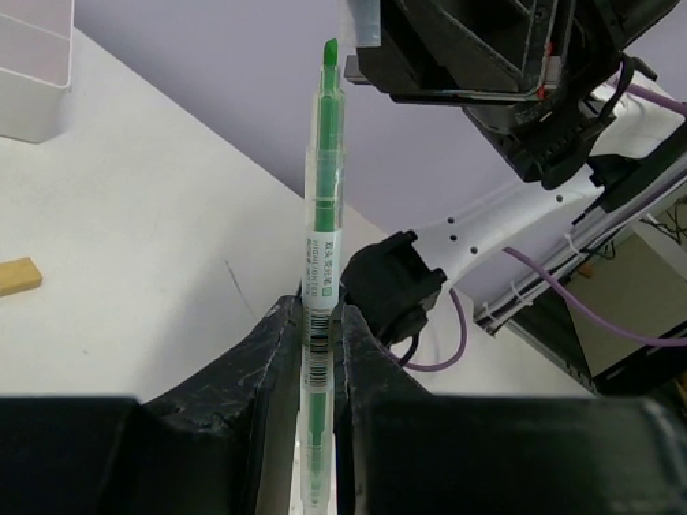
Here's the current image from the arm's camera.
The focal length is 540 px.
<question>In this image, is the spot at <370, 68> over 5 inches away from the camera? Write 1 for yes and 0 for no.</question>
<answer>1</answer>
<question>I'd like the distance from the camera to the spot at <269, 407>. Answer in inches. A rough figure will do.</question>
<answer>4 inches</answer>
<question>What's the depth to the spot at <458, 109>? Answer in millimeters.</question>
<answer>702 millimeters</answer>
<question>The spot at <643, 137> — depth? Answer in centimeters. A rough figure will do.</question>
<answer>45 centimeters</answer>
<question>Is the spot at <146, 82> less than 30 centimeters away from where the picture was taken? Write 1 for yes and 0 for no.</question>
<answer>0</answer>
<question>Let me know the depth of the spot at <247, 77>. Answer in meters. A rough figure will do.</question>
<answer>0.72 meters</answer>
